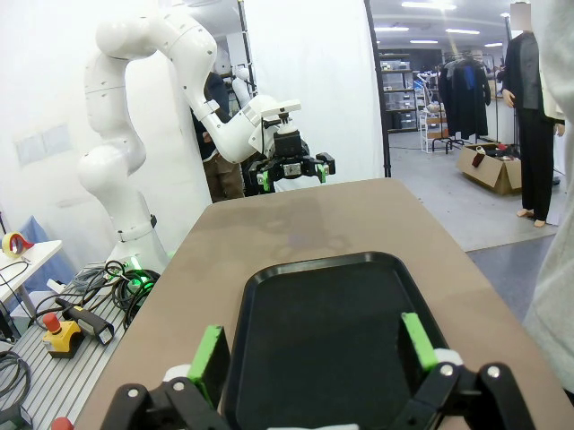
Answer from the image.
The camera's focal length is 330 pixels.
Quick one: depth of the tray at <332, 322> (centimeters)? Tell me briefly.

The camera is separated from the tray at <332, 322> by 41.4cm.

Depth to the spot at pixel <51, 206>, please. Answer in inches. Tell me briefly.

In this image, the depth of the spot at pixel <51, 206> is roughly 78.2in.

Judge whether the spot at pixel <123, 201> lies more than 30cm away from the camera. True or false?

true

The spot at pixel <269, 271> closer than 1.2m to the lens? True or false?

true

